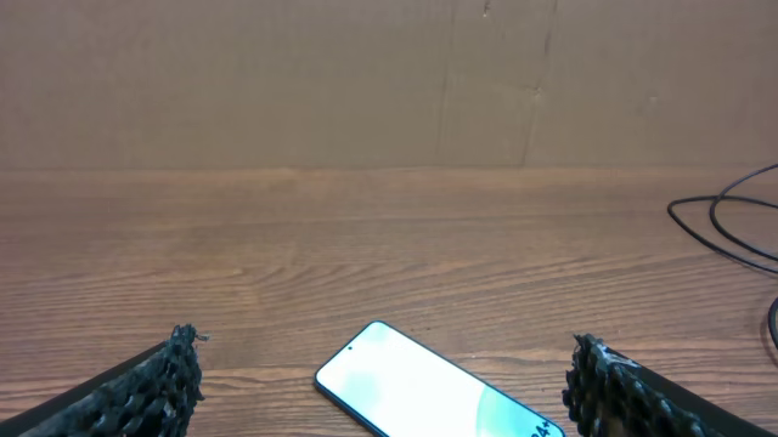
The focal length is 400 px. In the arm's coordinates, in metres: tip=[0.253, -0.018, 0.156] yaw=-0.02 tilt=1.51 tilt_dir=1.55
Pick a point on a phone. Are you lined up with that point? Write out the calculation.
Phone: at (404, 390)
Going straight down, the gripper lands: below the picture
Offset right in the picture ≈ 0.018 m
Offset up in the picture ≈ 0.111 m
Picture right, in the arm's axes = (cos(yaw), sin(yaw)) = (cos(-0.02), sin(-0.02)) = (1.000, -0.020)
Picture up, in the arm's axes = (-sin(yaw), cos(yaw)) = (0.020, 1.000)
Move = offset right × picture right + offset up × picture up = 0.018 × (1.000, -0.020) + 0.111 × (0.020, 1.000) = (0.020, 0.111) m
Target = tip + move = (0.253, -0.018) + (0.020, 0.111) = (0.273, 0.093) m
Distance to move = √(0.020² + 0.111²) = 0.113 m
Lined up (within 0.02 m)? 0.113 ≥ 0.02, so no
